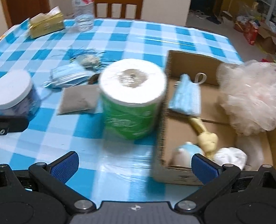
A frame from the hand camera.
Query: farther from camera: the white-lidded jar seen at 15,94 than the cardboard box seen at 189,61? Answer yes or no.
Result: no
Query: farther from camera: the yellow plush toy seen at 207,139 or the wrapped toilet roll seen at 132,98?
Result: The yellow plush toy lies farther out.
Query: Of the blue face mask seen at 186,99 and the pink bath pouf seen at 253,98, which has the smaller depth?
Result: The pink bath pouf, by the look of it.
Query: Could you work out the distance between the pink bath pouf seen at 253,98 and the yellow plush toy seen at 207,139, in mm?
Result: My estimate is 107 millimetres.
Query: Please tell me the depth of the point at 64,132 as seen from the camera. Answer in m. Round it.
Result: 0.30 metres, roughly.
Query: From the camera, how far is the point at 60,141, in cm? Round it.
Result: It's about 29 centimetres away.
